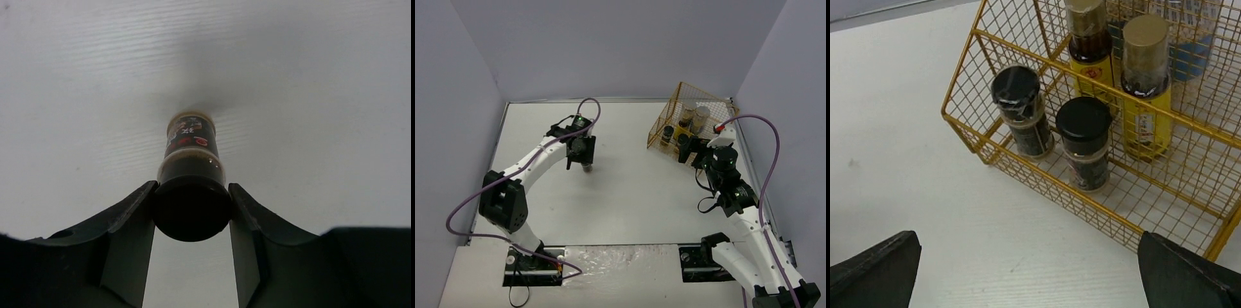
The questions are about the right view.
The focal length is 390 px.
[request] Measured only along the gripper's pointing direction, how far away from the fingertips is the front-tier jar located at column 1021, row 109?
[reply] 16.9 cm
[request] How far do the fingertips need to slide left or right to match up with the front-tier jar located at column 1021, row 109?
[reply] 0.5 cm left
